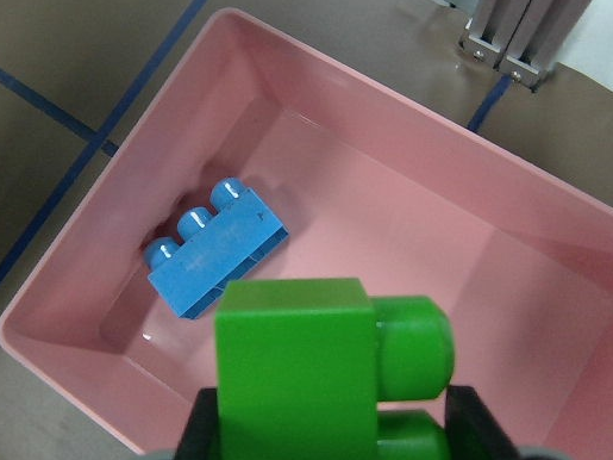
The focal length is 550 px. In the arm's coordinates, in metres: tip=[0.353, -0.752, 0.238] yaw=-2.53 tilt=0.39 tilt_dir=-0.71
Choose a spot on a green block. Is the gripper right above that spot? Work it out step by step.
Green block: at (311, 352)
Going straight down, the gripper lands at: (336, 417)
Error right in the image ≈ -0.004 m
Error up in the image ≈ 0.017 m
Image right, in the arm's axes = (cos(yaw), sin(yaw)) = (cos(-2.53), sin(-2.53)) = (-0.819, -0.574)
Image up, in the arm's axes = (-sin(yaw), cos(yaw)) = (0.574, -0.819)
Move = error right * image right + error up * image up = -0.004 * (-0.819, -0.574) + 0.017 * (0.574, -0.819) = (0.013, -0.012) m
Goal = tip + move = (0.353, -0.752) + (0.013, -0.012) = (0.366, -0.764) m
Length of the move = sqrt(0.013^2 + (-0.012)^2) = 0.018 m
Lined up (within 0.02 m)? 0.018 < 0.02, so yes
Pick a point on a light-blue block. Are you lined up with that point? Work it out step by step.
Light-blue block: at (224, 244)
Going straight down, the gripper lands at: (336, 417)
Error right in the image ≈ -0.080 m
Error up in the image ≈ 0.098 m
Image right, in the arm's axes = (cos(yaw), sin(yaw)) = (cos(-2.53), sin(-2.53)) = (-0.819, -0.574)
Image up, in the arm's axes = (-sin(yaw), cos(yaw)) = (0.574, -0.819)
Move = error right * image right + error up * image up = -0.080 * (-0.819, -0.574) + 0.098 * (0.574, -0.819) = (0.122, -0.034) m
Goal = tip + move = (0.353, -0.752) + (0.122, -0.034) = (0.475, -0.786) m
Length of the move = sqrt(0.122^2 + (-0.034)^2) = 0.127 m
Lined up (within 0.02 m)? 0.127 >= 0.02, so no
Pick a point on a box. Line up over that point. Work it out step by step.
Box: at (391, 197)
Going straight down, the gripper lands at: (336, 417)
Error right in the image ≈ 0.036 m
Error up in the image ≈ 0.136 m
Image right, in the arm's axes = (cos(yaw), sin(yaw)) = (cos(-2.53), sin(-2.53)) = (-0.819, -0.574)
Image up, in the arm's axes = (-sin(yaw), cos(yaw)) = (0.574, -0.819)
Move = error right * image right + error up * image up = 0.036 * (-0.819, -0.574) + 0.136 * (0.574, -0.819) = (0.049, -0.132) m
Goal = tip + move = (0.353, -0.752) + (0.049, -0.132) = (0.402, -0.884) m
Length of the move = sqrt(0.049^2 + (-0.132)^2) = 0.141 m
Lined up to begin with (within 0.02 m)? 0.141 >= 0.02, so no
